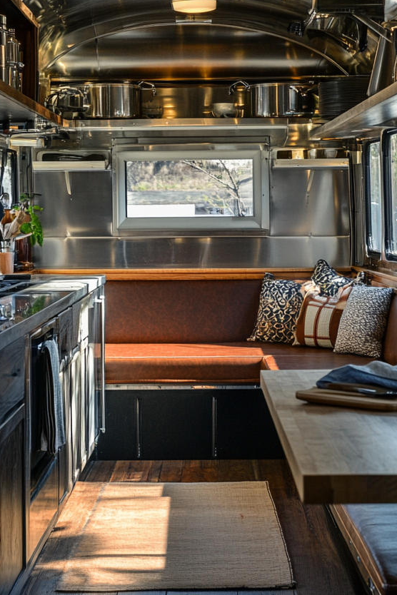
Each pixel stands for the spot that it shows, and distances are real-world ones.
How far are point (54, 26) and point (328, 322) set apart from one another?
2.59 metres

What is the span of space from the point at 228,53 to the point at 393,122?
1617 millimetres

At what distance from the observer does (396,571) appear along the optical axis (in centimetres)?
200

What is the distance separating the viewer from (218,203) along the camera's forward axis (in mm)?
5905

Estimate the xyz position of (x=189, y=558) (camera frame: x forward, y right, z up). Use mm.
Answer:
(3371, -35, -1026)

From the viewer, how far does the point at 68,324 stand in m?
3.73

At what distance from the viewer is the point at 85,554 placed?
3432 mm

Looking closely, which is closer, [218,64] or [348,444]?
[348,444]

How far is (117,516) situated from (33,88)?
2.16 metres

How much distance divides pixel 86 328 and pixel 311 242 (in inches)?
87.6

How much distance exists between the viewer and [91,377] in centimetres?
431

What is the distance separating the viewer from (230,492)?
4.17 meters

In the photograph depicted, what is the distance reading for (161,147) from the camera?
5849 millimetres

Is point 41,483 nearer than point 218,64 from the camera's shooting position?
Yes

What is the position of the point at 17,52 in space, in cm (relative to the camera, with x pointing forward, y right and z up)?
(368, -81, 109)

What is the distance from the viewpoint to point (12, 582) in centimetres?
268

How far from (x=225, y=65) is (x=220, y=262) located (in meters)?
1.39

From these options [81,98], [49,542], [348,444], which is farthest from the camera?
[81,98]

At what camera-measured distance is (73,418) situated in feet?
12.4

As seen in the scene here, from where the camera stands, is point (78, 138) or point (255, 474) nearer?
point (255, 474)

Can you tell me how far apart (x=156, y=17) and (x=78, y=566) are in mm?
3737

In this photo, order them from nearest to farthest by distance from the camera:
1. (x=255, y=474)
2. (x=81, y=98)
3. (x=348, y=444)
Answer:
(x=348, y=444) → (x=255, y=474) → (x=81, y=98)

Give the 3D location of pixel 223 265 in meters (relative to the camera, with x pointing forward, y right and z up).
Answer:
(5.94, 0.18, 0.23)
